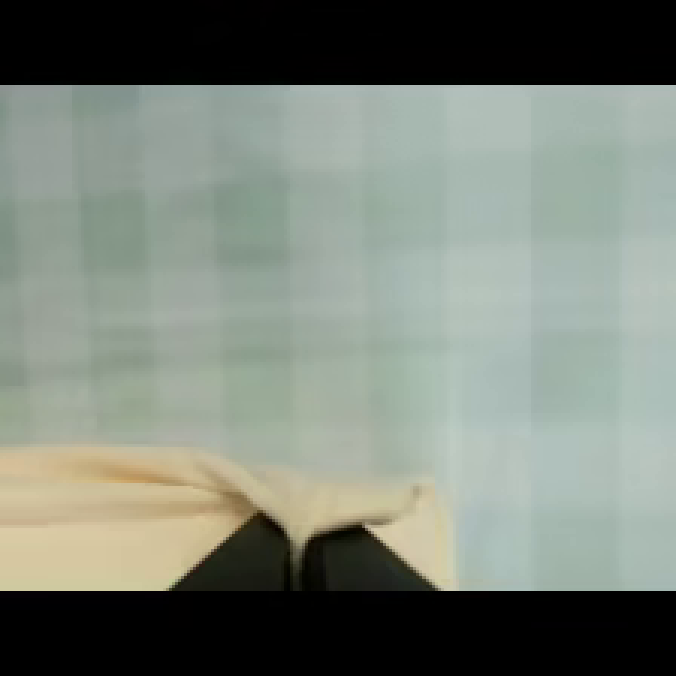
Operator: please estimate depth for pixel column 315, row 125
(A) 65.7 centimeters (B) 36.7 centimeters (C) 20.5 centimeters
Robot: (B)
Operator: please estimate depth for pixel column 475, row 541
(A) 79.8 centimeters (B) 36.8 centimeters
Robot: (B)
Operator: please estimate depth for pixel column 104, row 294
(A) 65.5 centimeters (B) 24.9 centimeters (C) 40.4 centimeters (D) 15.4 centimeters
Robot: (C)
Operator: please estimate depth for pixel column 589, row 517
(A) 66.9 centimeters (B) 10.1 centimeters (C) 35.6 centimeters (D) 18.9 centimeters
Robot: (C)
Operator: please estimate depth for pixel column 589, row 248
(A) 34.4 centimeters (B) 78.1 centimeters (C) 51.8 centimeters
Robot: (A)
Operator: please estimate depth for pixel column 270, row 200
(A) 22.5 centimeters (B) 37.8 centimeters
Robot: (B)
